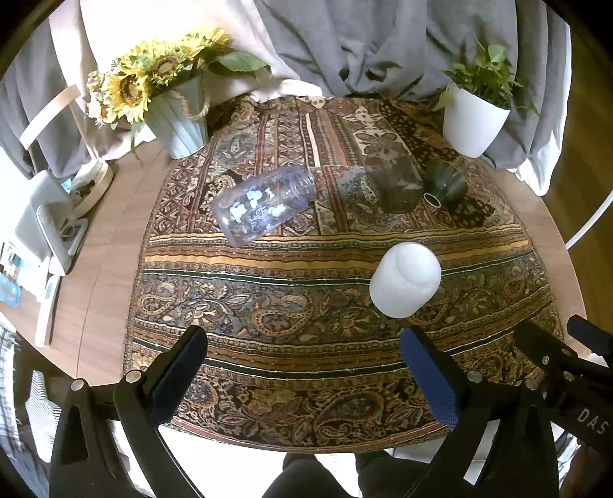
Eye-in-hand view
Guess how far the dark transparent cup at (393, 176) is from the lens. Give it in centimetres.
The camera is 27.0 cm from the dark transparent cup at (393, 176).
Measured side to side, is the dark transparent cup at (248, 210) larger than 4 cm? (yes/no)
yes
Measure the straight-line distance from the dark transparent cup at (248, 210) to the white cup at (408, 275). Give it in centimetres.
Around 18.0 cm.
